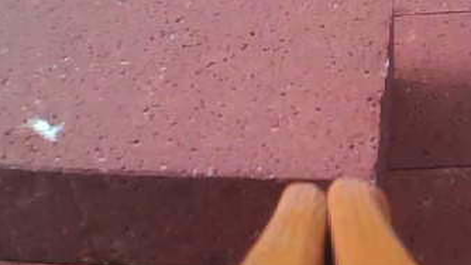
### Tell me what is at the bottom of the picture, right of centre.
Those are the two orange fingers of the gripper.

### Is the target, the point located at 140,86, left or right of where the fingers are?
Left.

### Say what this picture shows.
It shows a close-up of a reddish, brick-like block with two orange gripper fingertips near its corner.

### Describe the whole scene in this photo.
A reddish, pitted surface like a brick or paver fills most of the view, with a darker side face below its front edge and more reddish surfaces to the right. Two orange gripper fingers reach up from the bottom, close to the corner of the block. A small whitish mark shows on the left of the top surface.

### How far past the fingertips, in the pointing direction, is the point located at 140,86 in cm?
14.4 cm.

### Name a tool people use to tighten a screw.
A screwdriver

